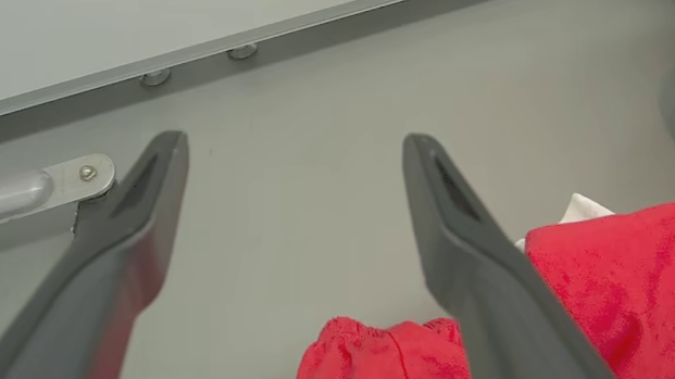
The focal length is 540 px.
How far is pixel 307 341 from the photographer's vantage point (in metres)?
0.474

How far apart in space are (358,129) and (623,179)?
0.268 meters

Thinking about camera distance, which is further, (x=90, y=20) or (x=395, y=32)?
(x=395, y=32)

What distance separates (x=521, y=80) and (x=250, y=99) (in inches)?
12.43

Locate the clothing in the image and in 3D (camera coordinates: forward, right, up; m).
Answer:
(671, 357), at (0.303, 0.174, -0.087)

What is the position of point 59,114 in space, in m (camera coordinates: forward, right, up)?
(0.601, -0.333, 0.089)

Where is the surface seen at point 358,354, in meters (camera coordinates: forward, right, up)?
(0.266, 0.010, -0.078)

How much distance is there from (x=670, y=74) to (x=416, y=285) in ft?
1.320

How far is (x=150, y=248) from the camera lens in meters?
0.085

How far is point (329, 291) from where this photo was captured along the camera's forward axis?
49.6cm

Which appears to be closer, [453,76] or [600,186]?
[600,186]

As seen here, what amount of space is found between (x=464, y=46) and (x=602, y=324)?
0.435 metres

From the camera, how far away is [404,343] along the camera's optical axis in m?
0.267

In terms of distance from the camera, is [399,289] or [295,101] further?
[295,101]

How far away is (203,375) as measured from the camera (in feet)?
1.502

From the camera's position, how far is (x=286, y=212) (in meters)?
0.537

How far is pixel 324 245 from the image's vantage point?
0.519m

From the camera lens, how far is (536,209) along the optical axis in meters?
0.541
